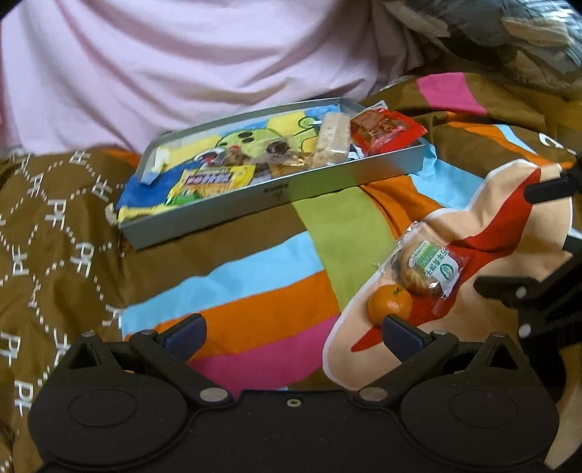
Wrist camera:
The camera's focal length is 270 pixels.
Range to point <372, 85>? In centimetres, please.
Close to 45.1 cm.

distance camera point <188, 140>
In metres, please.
I'd estimate 0.421 m.

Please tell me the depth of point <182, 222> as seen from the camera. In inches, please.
Somewhere near 10.1 in.

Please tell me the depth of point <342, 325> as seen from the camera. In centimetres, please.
About 21.3 cm from the camera.

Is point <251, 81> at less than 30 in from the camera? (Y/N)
Y

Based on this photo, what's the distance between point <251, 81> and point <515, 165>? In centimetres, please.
Approximately 41.8 cm.

